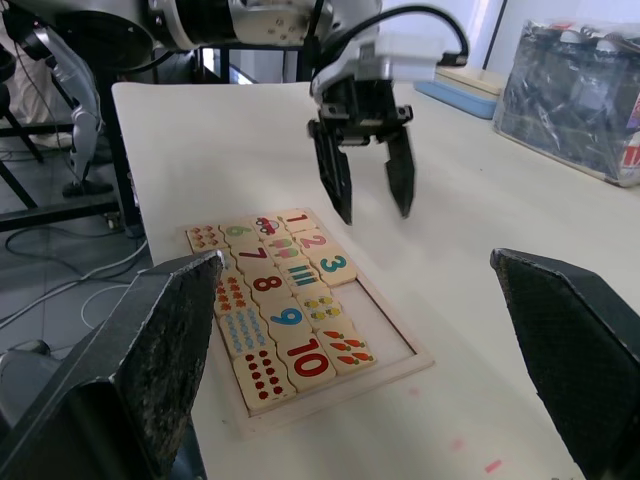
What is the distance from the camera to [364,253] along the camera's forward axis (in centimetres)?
33.5

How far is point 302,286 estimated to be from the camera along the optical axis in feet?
0.94

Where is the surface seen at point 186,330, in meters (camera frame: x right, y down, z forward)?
(-0.026, 0.019, 0.077)

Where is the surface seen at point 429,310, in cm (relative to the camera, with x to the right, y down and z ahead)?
(8.1, 5.4, 28.6)

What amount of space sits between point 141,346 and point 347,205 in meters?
0.28

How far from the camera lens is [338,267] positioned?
312mm

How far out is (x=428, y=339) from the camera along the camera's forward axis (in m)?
0.26

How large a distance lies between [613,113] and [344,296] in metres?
0.46

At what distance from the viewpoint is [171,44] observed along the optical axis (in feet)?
1.05

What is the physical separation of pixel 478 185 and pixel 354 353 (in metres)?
0.32

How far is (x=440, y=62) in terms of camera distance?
243 millimetres

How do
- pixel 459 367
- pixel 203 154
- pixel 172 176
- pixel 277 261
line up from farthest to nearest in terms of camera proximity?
pixel 203 154 → pixel 172 176 → pixel 277 261 → pixel 459 367

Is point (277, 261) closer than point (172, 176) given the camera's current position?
Yes

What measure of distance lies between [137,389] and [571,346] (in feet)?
0.25

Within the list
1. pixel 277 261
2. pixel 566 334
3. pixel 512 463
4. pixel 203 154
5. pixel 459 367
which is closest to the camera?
pixel 566 334

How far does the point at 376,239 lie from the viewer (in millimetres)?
353

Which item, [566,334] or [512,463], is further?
[512,463]

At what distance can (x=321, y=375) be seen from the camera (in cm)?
22.9

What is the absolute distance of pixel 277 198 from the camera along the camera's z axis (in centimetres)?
39.6

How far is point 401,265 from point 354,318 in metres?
0.08

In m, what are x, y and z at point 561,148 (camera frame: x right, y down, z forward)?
(0.347, -0.126, 0.549)

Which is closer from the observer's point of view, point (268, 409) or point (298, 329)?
point (268, 409)

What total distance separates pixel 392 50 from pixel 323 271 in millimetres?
162
